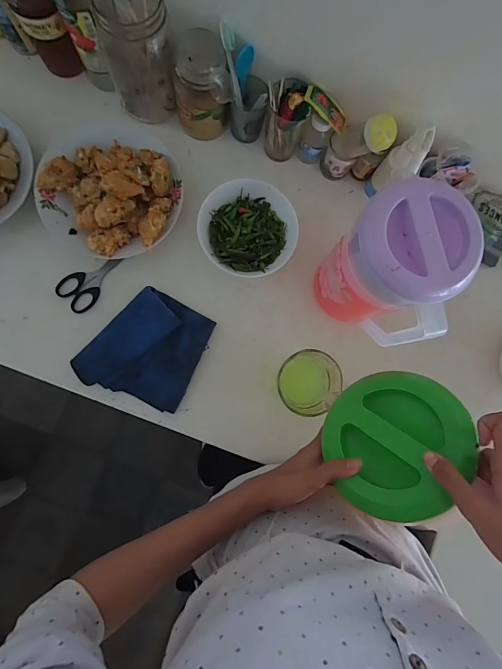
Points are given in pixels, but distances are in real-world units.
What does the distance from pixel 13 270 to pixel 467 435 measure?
1.970 ft

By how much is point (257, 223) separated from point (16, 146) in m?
0.366

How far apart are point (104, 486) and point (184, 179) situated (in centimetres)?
98.9

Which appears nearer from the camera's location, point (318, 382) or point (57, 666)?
point (57, 666)

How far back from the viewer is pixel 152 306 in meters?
0.529

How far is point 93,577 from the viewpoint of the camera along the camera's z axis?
31.4 cm

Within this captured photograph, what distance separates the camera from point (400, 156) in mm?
494

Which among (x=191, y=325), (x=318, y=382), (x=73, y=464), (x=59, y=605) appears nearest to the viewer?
(x=59, y=605)

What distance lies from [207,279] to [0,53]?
47.6cm

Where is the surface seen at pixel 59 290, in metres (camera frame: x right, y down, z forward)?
(-0.280, -0.064, 0.528)

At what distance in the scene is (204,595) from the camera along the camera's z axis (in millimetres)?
306

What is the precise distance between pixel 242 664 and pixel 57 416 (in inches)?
50.31

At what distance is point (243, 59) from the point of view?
1.585ft

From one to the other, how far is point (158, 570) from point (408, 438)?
0.866 ft

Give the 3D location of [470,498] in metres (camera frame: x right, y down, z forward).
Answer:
(0.165, 0.123, 0.271)

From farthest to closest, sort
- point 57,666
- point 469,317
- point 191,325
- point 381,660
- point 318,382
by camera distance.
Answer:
point 469,317 > point 191,325 > point 318,382 > point 57,666 > point 381,660

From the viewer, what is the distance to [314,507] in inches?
14.84

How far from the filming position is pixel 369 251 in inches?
14.06

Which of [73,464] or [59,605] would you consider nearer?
[59,605]

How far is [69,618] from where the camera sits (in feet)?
0.907

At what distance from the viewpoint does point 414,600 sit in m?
0.269

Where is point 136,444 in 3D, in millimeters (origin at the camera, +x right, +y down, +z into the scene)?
(-381, 365, 1194)

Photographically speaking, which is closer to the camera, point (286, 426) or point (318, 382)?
point (318, 382)
